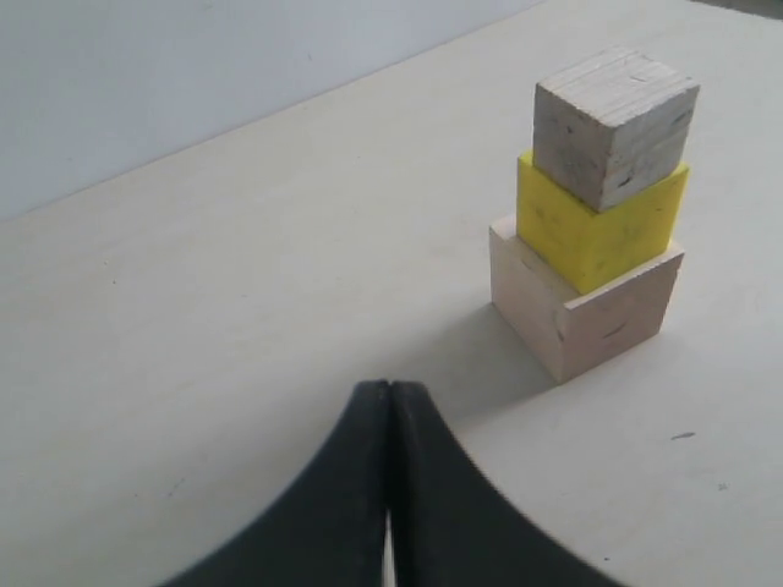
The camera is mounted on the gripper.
<question>How far does the top cube at (613,116) lie from the point of view of this shot? Report lengths in metres. Digits only.</question>
<answer>0.254</answer>
<question>How far off is the top cube at (613,116) from the small pale wood cube at (575,330)? Report lengths in metres. Digits only.</question>
<answer>0.134</answer>
<question>Can you estimate how wide the top cube at (613,116) actually is? Report lengths in metres. Digits only.</question>
<answer>0.073</answer>
